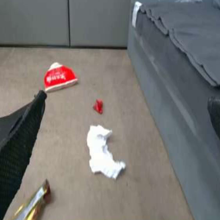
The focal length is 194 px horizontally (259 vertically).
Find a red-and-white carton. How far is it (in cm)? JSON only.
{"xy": [59, 77], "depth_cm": 93.2}
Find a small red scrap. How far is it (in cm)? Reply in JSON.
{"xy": [98, 106], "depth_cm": 83.1}
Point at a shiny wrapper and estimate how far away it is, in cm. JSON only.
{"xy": [27, 214], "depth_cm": 47.0}
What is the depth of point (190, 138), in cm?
49.9
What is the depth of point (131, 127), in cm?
76.7
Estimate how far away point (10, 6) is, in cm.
116.4
